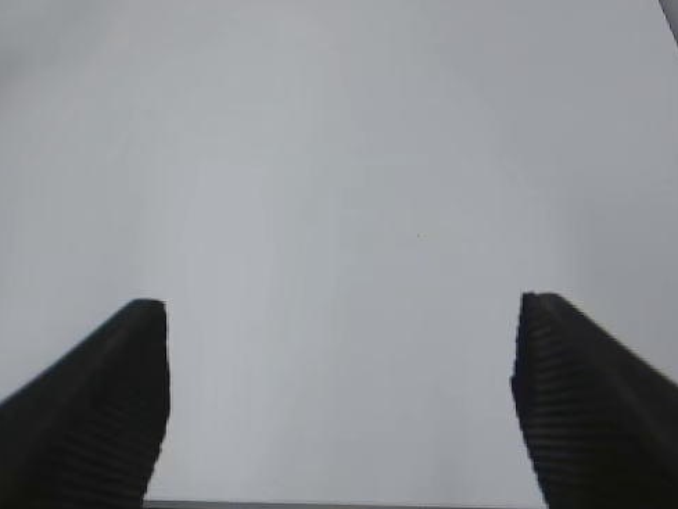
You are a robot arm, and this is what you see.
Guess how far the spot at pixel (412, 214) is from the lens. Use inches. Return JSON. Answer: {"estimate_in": 16.6}
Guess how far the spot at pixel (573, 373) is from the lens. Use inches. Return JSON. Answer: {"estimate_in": 3.8}
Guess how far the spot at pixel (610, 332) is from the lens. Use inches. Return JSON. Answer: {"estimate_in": 15.4}
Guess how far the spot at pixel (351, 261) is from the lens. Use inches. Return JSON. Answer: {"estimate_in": 15.7}
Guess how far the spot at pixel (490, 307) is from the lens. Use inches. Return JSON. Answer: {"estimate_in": 15.4}
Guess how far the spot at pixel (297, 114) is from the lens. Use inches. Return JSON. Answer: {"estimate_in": 18.0}
